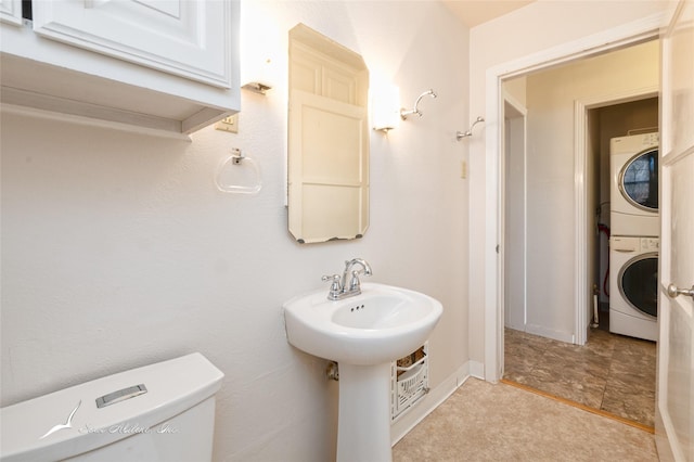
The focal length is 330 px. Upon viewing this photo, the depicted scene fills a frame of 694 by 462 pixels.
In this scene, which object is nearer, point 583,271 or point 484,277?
point 484,277

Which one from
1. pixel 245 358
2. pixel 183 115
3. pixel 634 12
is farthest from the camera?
pixel 634 12

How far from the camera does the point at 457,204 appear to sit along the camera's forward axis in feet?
7.03

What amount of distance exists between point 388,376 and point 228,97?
39.5 inches

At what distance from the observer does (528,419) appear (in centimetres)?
179

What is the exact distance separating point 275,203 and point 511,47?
1.91m

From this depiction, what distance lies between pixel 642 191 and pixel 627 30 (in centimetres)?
169

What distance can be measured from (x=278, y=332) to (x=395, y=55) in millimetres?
1412

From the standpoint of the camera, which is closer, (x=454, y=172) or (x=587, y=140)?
(x=454, y=172)

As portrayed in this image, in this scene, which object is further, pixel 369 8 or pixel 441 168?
pixel 441 168

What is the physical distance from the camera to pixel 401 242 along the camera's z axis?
5.60ft

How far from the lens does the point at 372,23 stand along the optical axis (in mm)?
1517

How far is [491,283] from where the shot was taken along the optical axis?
2.15m

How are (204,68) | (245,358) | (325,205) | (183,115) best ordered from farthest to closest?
(325,205)
(245,358)
(183,115)
(204,68)

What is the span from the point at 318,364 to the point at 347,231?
55 cm

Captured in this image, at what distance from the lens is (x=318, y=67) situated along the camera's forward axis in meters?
1.28

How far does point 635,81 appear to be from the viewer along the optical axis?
2.61 m

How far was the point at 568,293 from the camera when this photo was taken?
282 centimetres

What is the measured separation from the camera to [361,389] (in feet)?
3.77

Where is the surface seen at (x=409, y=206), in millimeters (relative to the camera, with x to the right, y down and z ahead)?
(331, -129, 1748)

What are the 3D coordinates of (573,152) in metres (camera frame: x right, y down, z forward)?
(1.89, -0.66, 2.76)

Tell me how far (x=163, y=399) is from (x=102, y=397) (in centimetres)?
13

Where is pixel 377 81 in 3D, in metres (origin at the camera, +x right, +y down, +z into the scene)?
(0.15, -0.70, 1.56)
